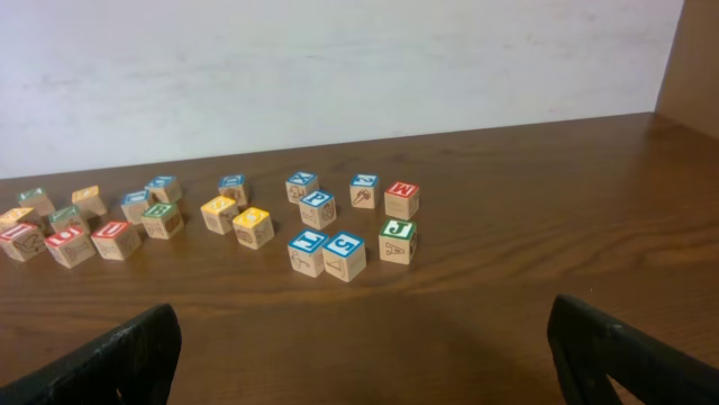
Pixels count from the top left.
**Question:** Give me the range from the camera to the red-lettered wooden cube at pixel (116, 237). Tell me briefly.
**Answer:** Looks like 380 millimetres.

**Question:** Where does the red-lettered wooden cube at pixel (116, 237) sit, left or right, with respect to the gripper? Tell me briefly.
**Answer:** Pretty sure it's left.

